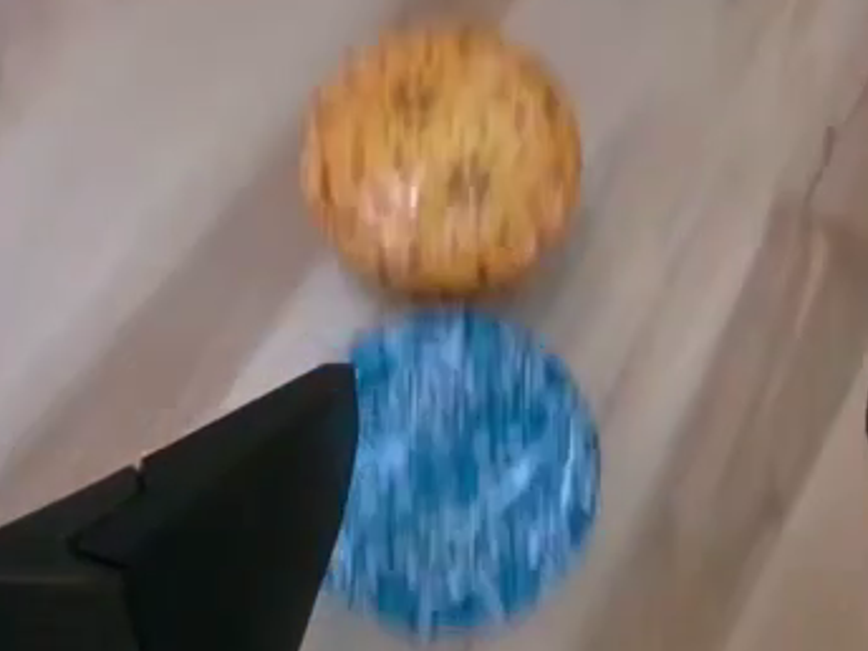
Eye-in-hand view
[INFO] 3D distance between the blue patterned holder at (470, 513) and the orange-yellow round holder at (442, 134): 7.1 centimeters.
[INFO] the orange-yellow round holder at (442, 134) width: 5.5 centimeters.
